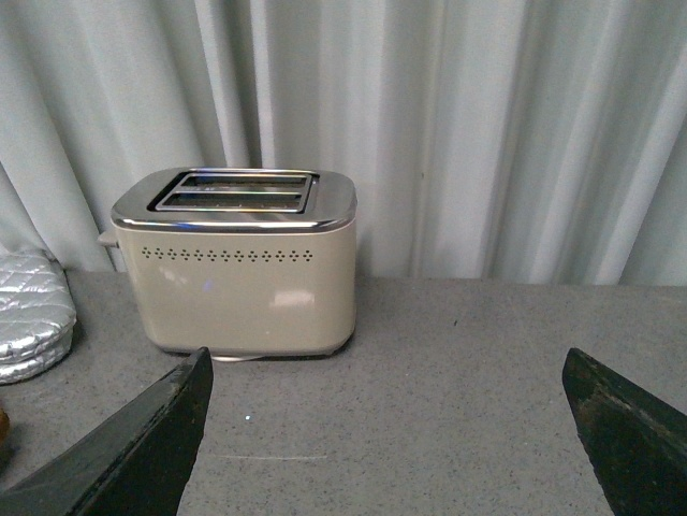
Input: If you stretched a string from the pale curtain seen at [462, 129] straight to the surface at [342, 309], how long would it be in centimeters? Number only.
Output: 29.2
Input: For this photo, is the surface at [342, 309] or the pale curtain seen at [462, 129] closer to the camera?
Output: surface at [342, 309]
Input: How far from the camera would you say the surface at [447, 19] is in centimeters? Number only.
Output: 51.8
